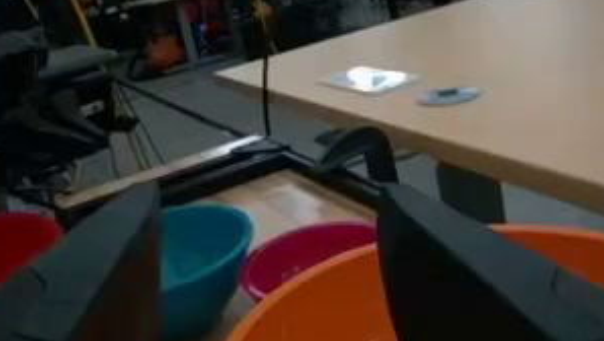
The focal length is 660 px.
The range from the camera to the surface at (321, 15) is 3554 mm.
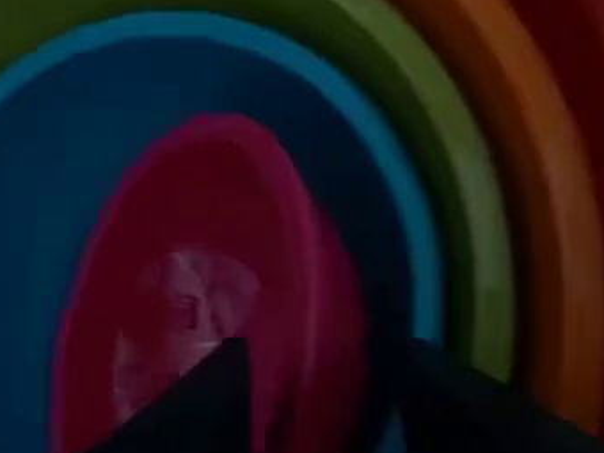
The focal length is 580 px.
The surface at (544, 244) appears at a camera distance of 100 mm.
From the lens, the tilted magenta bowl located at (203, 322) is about 135 mm away.
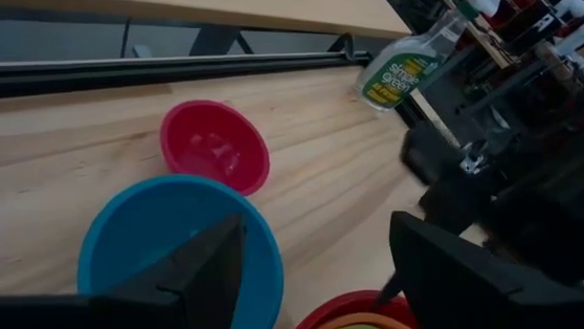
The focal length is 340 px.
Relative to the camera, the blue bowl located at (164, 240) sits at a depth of 301 mm.
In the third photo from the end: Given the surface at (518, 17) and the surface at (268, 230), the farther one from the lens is the surface at (518, 17).
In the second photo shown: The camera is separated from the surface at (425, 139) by 110 mm.
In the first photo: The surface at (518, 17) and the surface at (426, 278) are 1122 mm apart.
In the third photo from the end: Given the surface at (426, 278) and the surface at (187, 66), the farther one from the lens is the surface at (187, 66).
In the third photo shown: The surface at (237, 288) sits 94 mm from the camera.
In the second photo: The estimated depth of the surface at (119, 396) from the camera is 137 mm.
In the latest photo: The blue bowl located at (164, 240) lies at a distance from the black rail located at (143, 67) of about 208 mm.
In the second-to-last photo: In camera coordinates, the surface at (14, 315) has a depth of 147 mm.
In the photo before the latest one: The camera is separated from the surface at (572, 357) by 99 mm.
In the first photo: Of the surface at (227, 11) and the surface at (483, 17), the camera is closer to the surface at (483, 17).
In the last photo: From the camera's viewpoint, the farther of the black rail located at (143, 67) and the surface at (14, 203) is the black rail located at (143, 67).
